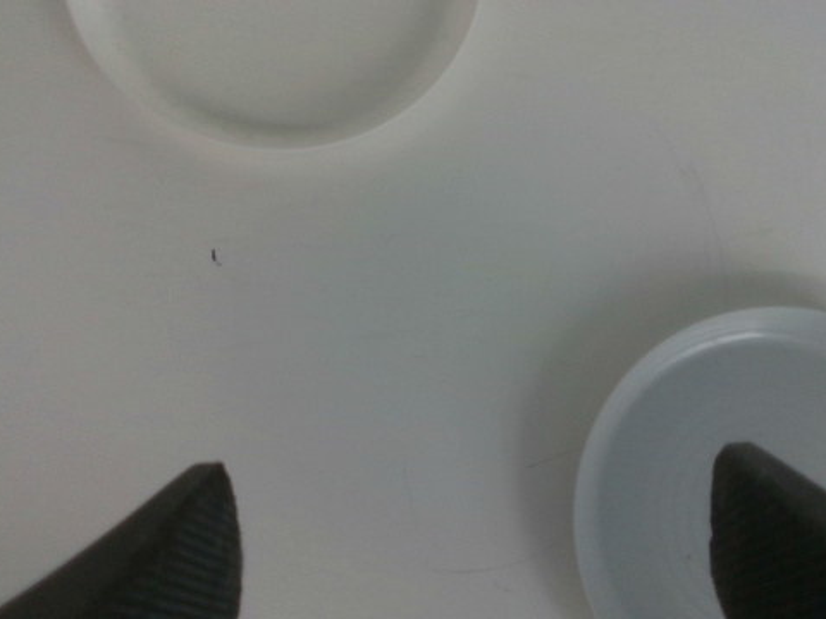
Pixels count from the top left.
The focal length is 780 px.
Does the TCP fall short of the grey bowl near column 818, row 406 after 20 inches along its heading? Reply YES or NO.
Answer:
NO.
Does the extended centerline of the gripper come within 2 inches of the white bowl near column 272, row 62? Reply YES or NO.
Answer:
NO.
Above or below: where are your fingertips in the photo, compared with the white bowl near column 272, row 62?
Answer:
Below.
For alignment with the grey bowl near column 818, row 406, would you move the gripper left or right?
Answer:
Right.
